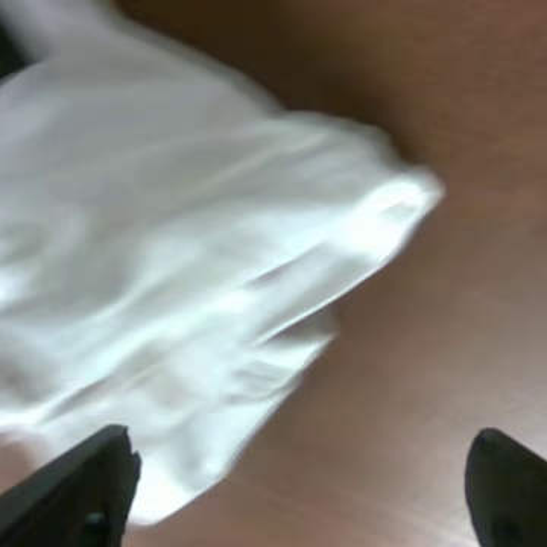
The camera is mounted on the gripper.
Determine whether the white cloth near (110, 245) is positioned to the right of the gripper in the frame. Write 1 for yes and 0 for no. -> 0
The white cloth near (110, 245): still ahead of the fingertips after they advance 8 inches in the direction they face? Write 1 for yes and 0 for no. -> 0
